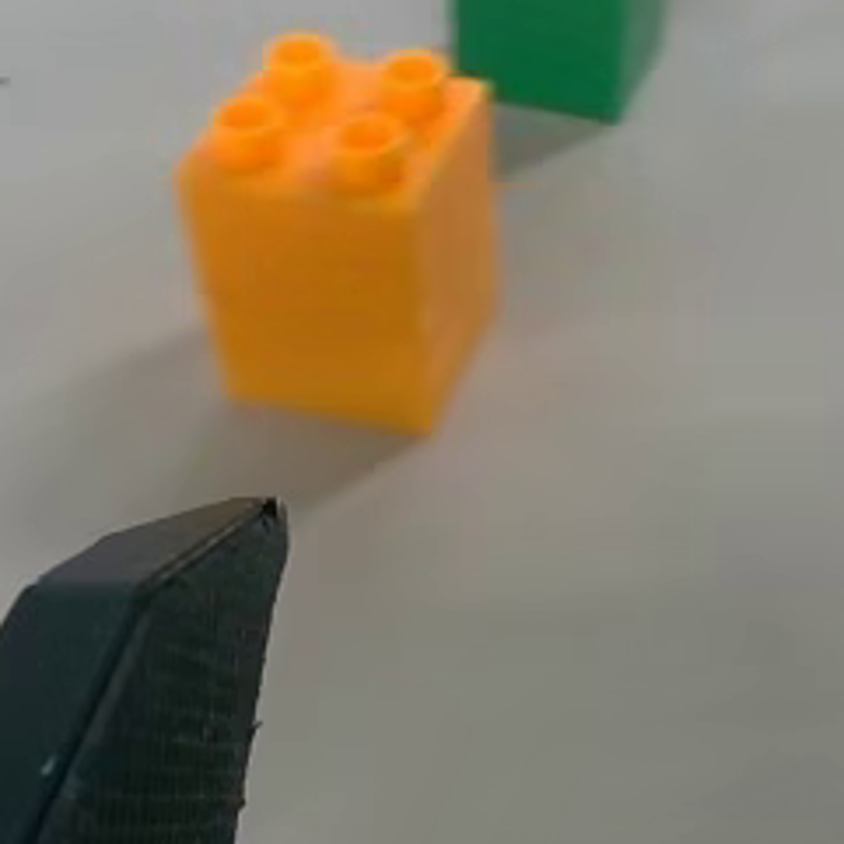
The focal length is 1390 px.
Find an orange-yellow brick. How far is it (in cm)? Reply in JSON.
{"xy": [337, 201], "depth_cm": 16.8}
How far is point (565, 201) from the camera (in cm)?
22.5
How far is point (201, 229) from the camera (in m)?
0.17
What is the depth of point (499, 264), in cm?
21.3
